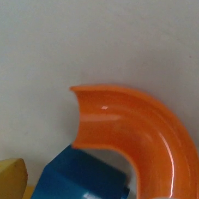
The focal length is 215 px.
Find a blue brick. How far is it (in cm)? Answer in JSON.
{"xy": [76, 188], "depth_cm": 9.6}
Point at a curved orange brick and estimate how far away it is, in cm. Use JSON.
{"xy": [139, 137], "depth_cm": 10.7}
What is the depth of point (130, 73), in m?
0.119
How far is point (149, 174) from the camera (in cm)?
10.9
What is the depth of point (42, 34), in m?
0.124
